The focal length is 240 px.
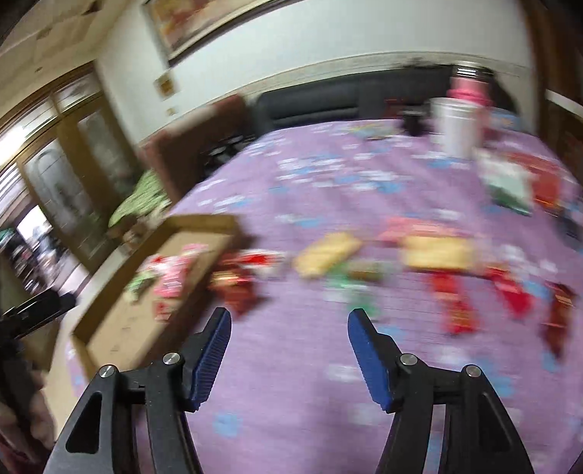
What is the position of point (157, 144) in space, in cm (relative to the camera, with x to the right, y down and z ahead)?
(-78.7, -55.7, 115.8)

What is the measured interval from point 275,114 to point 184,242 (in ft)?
4.797

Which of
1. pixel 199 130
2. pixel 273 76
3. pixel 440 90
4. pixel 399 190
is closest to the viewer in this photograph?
pixel 399 190

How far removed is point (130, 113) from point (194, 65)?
4.728 feet

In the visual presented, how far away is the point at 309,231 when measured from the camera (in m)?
0.309

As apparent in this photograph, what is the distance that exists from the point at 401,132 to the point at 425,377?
0.561 m

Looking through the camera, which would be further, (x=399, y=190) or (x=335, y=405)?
(x=399, y=190)

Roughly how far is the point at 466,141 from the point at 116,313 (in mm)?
669

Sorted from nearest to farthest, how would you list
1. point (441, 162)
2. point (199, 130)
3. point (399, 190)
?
point (399, 190)
point (441, 162)
point (199, 130)

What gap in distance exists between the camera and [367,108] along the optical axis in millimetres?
1225

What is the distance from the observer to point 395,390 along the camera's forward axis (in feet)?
0.192

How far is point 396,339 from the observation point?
0.170 m

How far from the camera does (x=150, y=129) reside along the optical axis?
7.985ft

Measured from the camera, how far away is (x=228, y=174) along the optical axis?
57.1 cm

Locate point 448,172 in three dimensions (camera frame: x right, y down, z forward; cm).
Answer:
(26.0, -11.1, 31.7)

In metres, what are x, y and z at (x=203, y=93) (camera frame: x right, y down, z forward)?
(-0.845, -1.405, 1.869)

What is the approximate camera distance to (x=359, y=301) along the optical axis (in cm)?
21.2

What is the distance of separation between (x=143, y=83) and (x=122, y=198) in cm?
155.1

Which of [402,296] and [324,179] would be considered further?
[324,179]

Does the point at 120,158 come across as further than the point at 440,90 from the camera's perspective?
Yes

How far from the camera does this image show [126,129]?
8.139ft

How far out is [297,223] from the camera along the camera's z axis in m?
0.331

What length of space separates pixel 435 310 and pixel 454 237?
8.5 centimetres
